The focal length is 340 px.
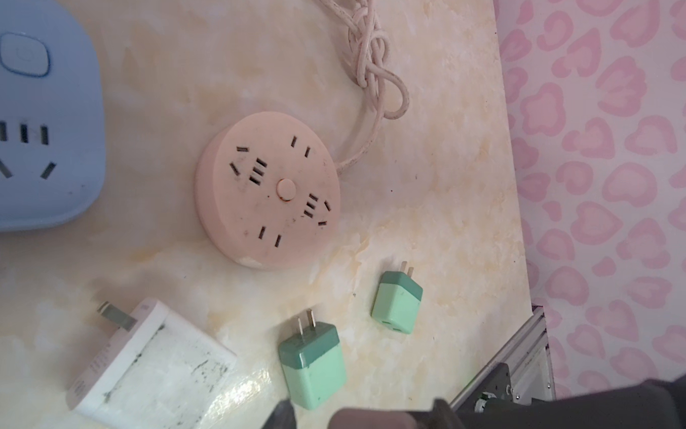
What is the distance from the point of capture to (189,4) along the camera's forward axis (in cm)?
23.3

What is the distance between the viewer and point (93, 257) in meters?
0.18

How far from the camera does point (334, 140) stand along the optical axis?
0.31 meters

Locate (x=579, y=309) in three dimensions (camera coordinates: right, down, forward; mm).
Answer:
(436, 163, 595)

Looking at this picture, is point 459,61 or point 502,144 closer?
point 459,61

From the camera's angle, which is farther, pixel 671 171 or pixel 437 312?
pixel 671 171

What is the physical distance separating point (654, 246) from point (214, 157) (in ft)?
2.15

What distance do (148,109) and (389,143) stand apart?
0.23 meters

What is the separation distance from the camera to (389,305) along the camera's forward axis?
1.019 feet

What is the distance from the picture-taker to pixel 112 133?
0.20 m

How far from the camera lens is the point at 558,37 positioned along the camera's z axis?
22.74 inches

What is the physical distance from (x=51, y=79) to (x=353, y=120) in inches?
8.71

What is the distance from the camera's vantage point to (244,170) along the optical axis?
0.21 meters

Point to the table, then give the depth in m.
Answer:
[255,27], 0.265 m

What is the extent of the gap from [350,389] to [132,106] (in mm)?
256

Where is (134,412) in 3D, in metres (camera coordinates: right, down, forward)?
(-0.098, 0.088, 0.163)

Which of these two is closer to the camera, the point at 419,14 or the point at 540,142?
the point at 419,14

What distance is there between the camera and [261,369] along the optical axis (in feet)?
0.79
